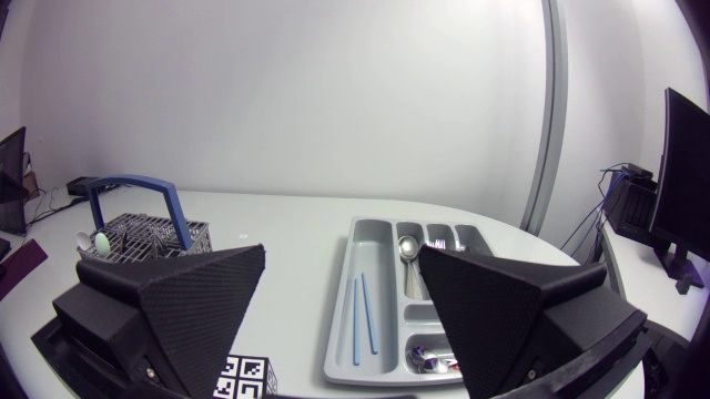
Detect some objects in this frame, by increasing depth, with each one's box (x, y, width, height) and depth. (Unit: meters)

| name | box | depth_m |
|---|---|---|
| black and white marker cube | [213, 355, 64, 44] | 0.178 |
| gray cutlery tray | [324, 217, 169, 169] | 0.281 |
| metal spoon | [398, 236, 25, 63] | 0.494 |

